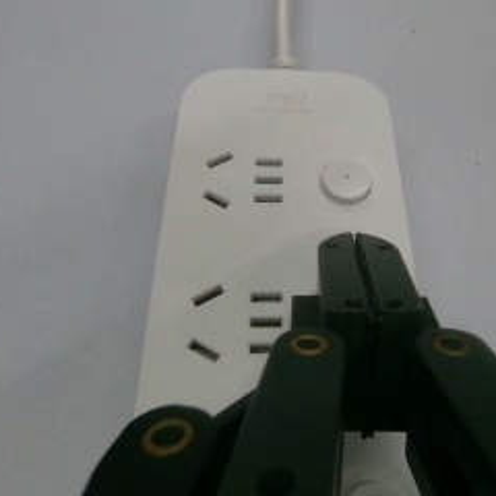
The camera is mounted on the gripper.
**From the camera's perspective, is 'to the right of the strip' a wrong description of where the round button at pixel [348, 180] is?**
no

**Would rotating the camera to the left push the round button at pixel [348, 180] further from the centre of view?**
yes

